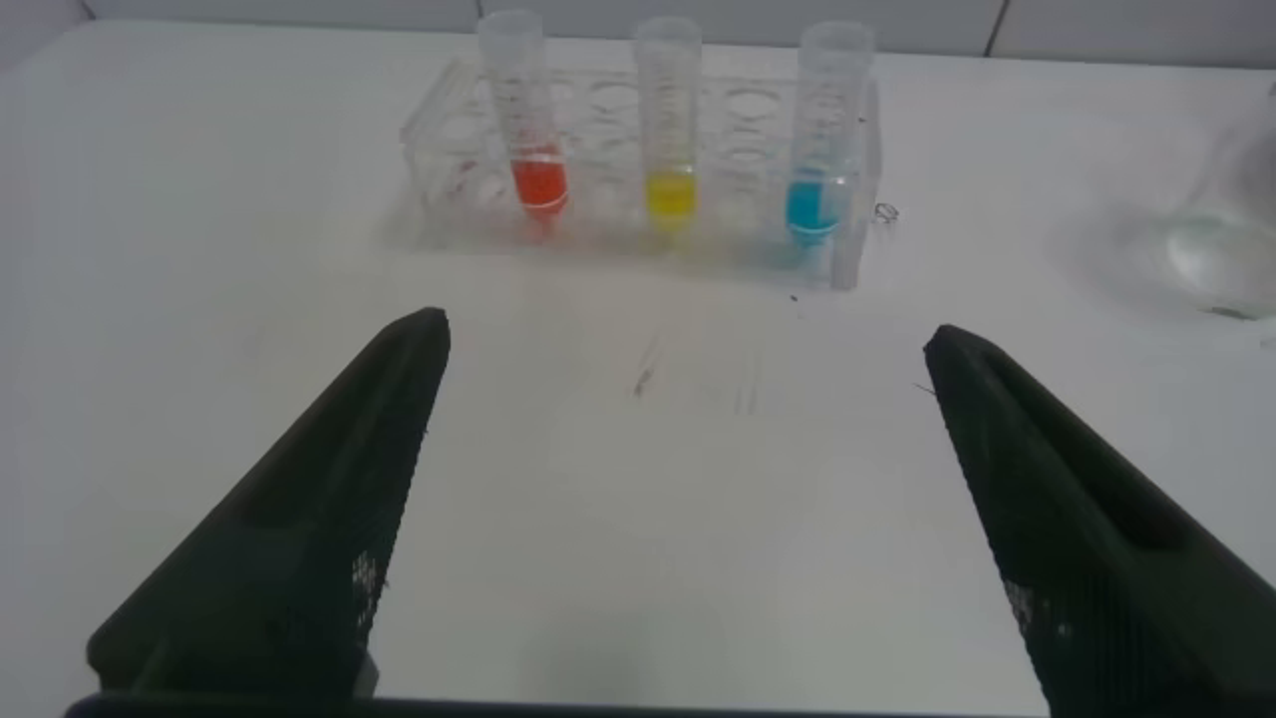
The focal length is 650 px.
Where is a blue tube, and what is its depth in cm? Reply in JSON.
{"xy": [822, 154], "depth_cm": 30.0}
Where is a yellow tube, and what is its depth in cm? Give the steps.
Position in the image: (668, 146)
Edges: (640, 130), (696, 130)
Apparent span = 696 − 640 = 56 px
Actual span ≈ 2.7 cm
Distance from the camera = focal length × actual span ÷ apparent span = 650 × 2.7 ÷ 56 = 31.3 cm
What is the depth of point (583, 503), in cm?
28.1
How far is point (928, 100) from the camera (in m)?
0.448
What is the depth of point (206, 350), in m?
0.359
